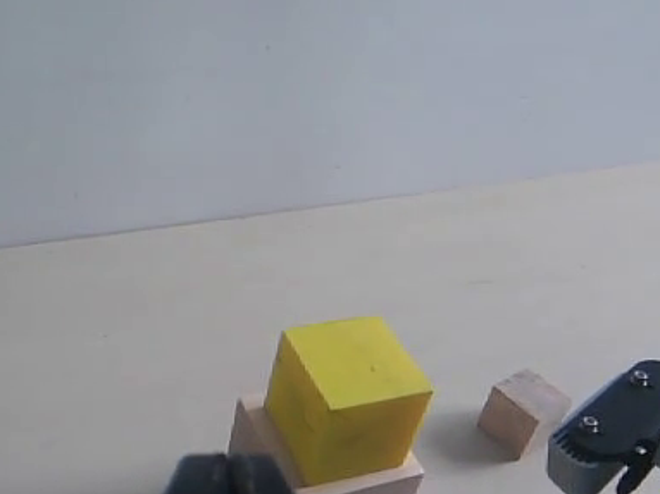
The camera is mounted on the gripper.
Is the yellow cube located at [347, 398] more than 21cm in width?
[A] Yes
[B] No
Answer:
B
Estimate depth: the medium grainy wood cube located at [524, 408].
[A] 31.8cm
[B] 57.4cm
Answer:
B
